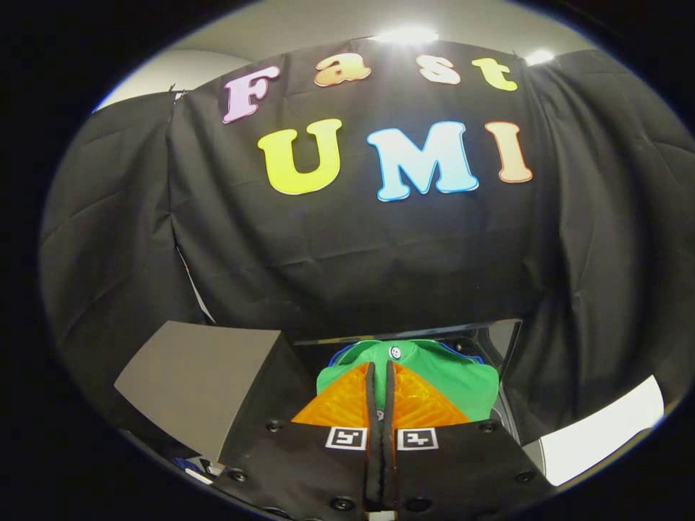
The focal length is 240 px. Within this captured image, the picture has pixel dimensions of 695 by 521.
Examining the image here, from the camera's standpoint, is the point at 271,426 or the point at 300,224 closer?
the point at 271,426

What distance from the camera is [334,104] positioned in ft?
2.366

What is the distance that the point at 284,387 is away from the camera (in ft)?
1.121

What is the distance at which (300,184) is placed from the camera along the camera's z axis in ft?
2.744

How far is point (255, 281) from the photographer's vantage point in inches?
37.99

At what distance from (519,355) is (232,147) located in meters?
1.720

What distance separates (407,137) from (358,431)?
882mm

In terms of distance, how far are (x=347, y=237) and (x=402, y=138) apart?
0.462 m

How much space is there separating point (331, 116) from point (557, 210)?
962 millimetres

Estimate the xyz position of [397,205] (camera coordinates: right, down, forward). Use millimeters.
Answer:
(171, -222, 799)

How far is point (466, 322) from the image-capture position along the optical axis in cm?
90.1

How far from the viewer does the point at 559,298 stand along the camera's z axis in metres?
0.676

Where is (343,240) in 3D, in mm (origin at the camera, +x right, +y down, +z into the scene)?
(-16, -84, 872)

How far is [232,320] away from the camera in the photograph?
1003mm

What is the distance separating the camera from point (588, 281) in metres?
0.499

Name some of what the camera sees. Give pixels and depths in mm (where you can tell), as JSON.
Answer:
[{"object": "white button", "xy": [394, 352]}, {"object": "flat grey panel", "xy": [200, 376]}, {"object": "dark glossy panel", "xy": [496, 340], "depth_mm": 295}, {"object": "black cloth wall", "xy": [381, 253], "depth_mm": 856}, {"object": "green garment", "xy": [453, 383], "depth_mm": 119}]

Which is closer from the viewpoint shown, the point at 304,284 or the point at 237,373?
the point at 237,373

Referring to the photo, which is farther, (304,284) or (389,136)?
(304,284)
